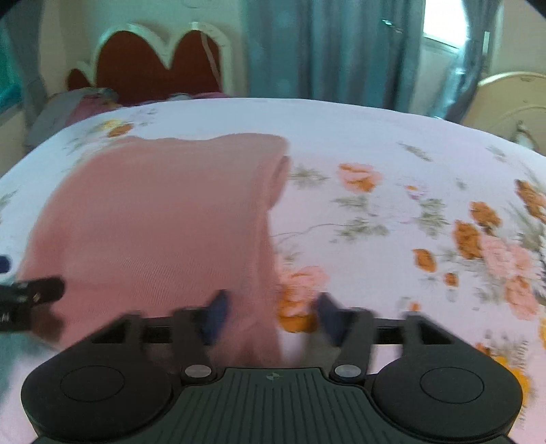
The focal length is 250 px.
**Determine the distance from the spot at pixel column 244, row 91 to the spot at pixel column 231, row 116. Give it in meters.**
I get 1.034 m.

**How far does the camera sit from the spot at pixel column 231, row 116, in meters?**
That's 0.371 m.

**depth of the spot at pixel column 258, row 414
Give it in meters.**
It's 0.043 m away.

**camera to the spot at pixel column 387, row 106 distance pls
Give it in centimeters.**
Close to 103.9 cm.

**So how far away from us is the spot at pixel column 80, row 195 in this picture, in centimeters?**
18.5 cm.

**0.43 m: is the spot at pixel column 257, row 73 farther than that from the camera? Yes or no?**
yes

